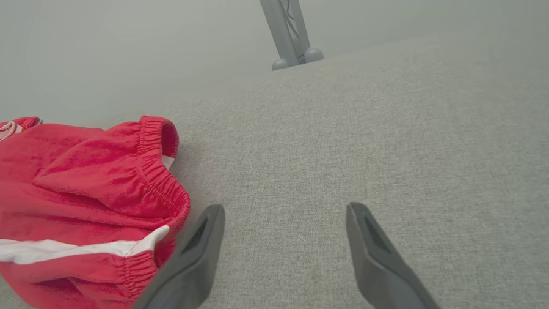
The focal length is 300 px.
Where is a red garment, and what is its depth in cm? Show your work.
Pixel: (79, 199)
Opposite edges: (24, 298), (123, 123)
Apparent size = √((123 − 24)² + (298 − 123)²) = 201 px
True size ≈ 14.1 cm
Depth = focal length × true size / apparent size = 300 × 14.1 / 201 = 21.0 cm
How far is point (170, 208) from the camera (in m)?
0.200
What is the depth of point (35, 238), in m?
0.204
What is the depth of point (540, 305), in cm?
12.9
